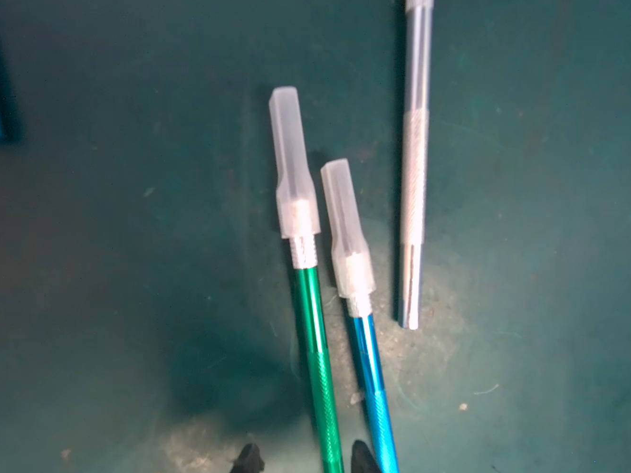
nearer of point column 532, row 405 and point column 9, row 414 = point column 9, row 414
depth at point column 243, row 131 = 0.102 m
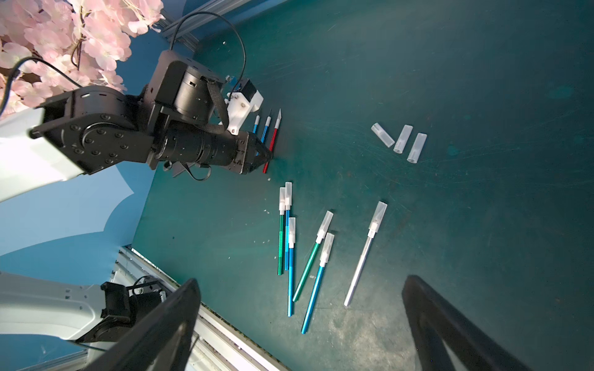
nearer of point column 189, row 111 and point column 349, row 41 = point column 189, row 111
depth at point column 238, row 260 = 0.413 m
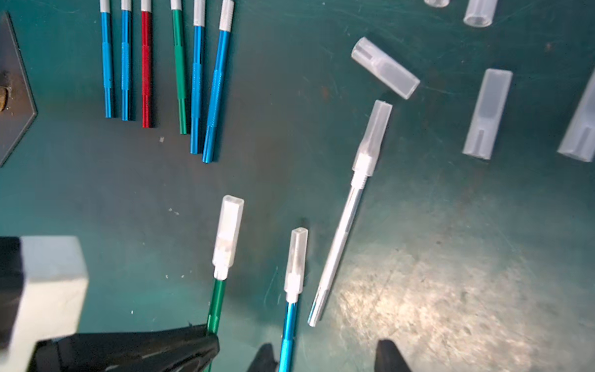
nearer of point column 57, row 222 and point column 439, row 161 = point column 439, row 161
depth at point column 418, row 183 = 0.183 m
